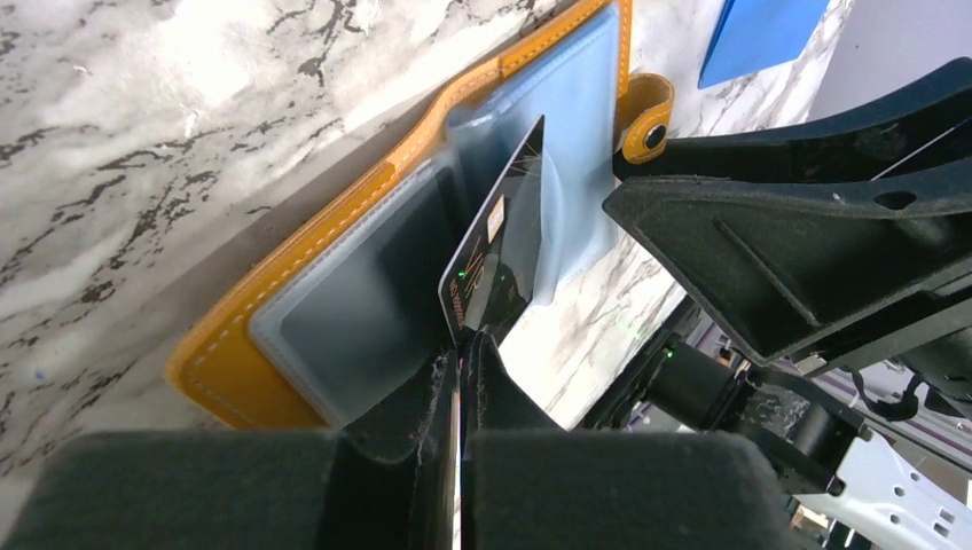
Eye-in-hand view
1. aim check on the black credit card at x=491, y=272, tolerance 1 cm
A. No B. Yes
A.
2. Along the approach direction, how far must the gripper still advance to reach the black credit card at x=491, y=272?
0.7 cm.
